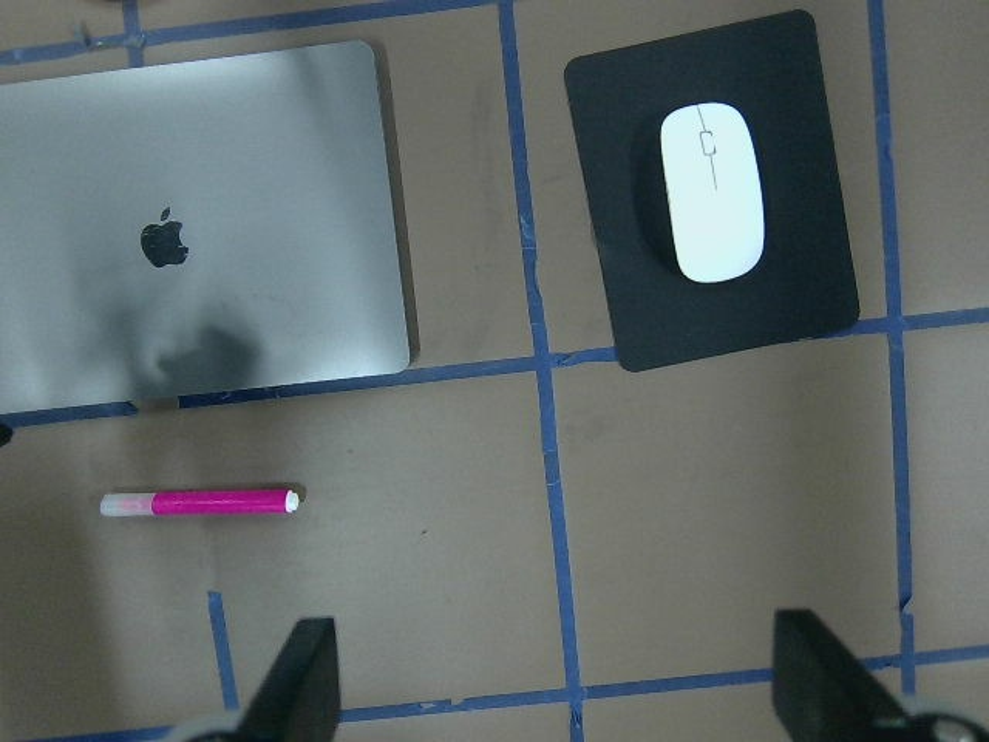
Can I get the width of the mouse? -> 0.060 meters
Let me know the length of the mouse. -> 0.112 meters
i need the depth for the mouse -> 0.452 meters
